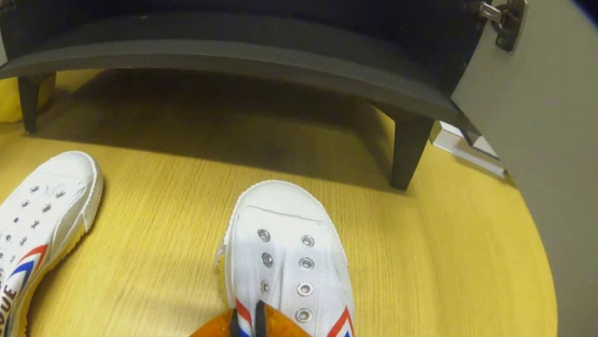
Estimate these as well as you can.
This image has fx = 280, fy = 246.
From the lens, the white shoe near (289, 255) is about 0.151 m away.
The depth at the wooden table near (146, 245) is 0.168 m.
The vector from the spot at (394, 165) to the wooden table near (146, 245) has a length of 0.250 m.
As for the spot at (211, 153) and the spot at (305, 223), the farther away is the spot at (211, 153).
